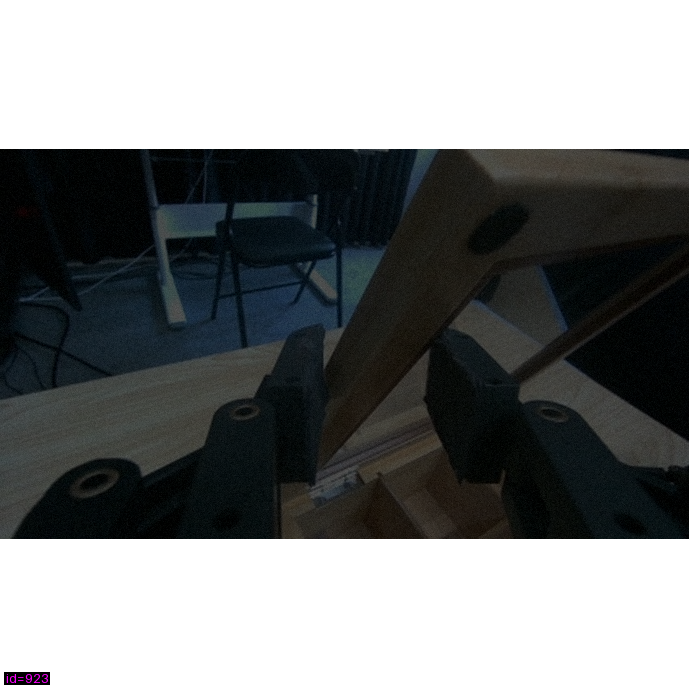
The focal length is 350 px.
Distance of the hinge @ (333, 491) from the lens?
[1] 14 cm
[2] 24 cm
[2]
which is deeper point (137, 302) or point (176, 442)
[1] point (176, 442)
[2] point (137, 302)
[2]
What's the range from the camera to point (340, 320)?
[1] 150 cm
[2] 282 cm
[1]
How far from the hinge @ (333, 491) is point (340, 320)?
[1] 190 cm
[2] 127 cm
[2]
